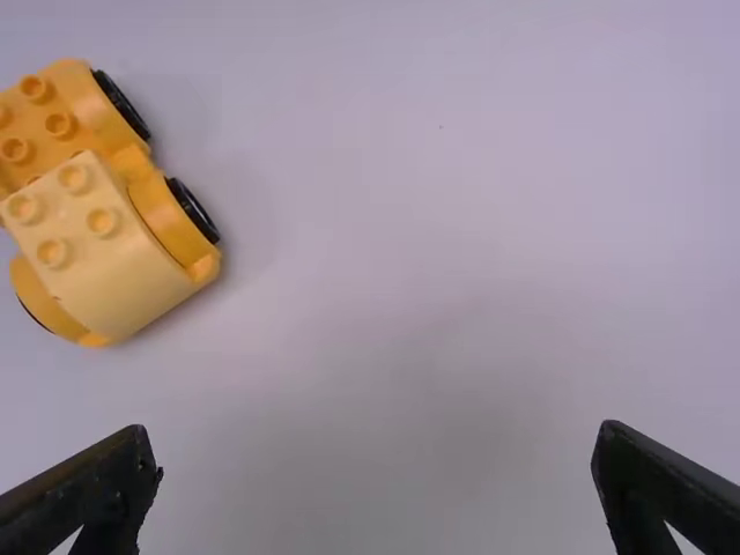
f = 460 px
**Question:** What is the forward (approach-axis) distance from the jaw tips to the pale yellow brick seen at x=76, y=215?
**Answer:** 5.7 centimetres in the pointing direction.

